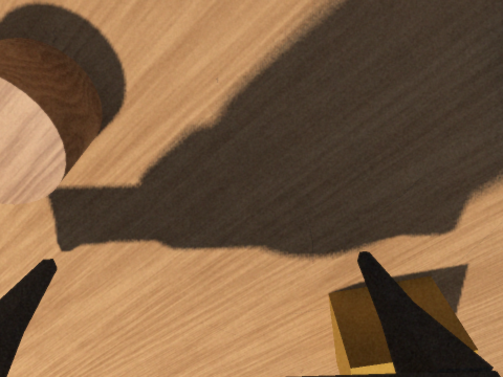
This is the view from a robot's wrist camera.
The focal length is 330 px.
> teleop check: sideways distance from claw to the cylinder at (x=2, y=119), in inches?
1.4 to the left
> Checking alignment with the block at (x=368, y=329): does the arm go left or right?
right
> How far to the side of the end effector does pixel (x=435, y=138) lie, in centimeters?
6.8 to the right
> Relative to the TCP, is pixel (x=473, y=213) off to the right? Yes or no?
yes
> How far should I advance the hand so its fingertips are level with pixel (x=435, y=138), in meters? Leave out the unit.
0.006
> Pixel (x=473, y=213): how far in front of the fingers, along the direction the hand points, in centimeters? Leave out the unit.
0.7
